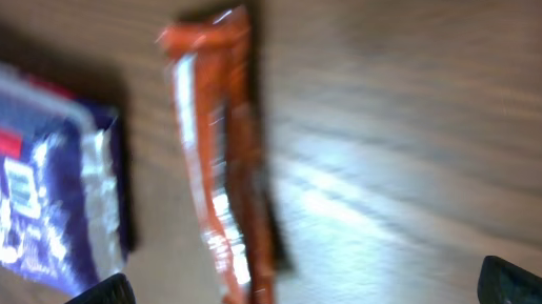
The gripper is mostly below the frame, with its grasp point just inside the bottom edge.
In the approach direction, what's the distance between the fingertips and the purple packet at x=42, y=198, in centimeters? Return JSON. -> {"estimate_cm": 8.9}
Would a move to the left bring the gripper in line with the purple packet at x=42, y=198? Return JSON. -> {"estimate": true}
